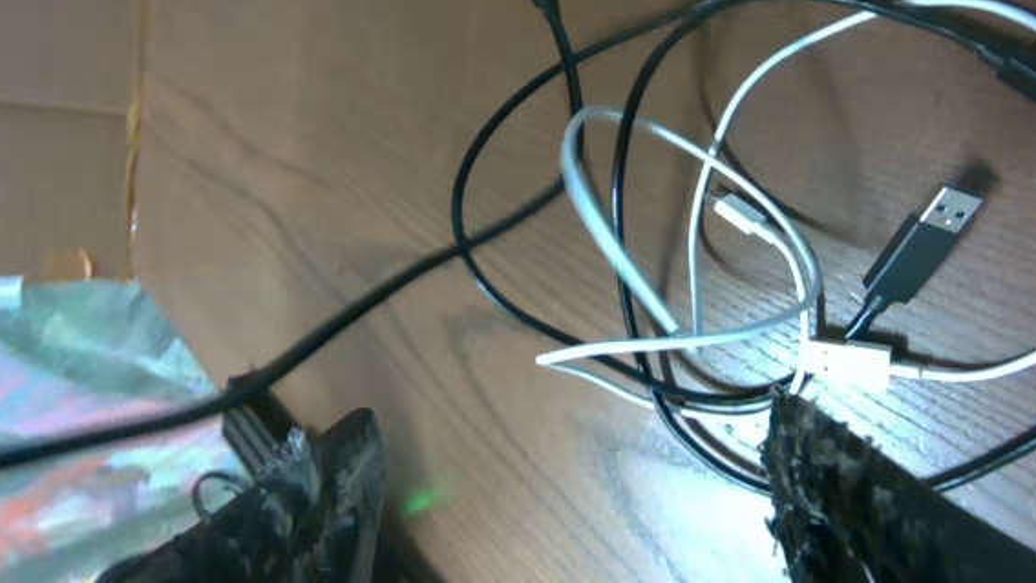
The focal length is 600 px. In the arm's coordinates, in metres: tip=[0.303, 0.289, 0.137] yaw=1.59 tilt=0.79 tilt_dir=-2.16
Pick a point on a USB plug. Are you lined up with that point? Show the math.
USB plug: pixel (947, 214)
Spot straight below the gripper: (827, 349)
Offset right in the picture ~ 0.036 m
Offset up in the picture ~ 0.046 m
Picture right, in the arm's axes = (cos(yaw), sin(yaw)) = (cos(1.59), sin(1.59)) = (-0.019, 1.000)
Picture up, in the arm's axes = (-sin(yaw), cos(yaw)) = (-1.000, -0.019)
Move = offset right * picture right + offset up * picture up = 0.036 * (-0.019, 1.000) + 0.046 * (-1.000, -0.019) = (-0.047, 0.035) m
Goal = tip + move = (0.303, 0.289) + (-0.047, 0.035) = (0.256, 0.324) m
Length of the move = sqrt((-0.047)**2 + 0.035**2) = 0.059 m
Lined up (within 0.02 m)? 0.059 >= 0.02, so no
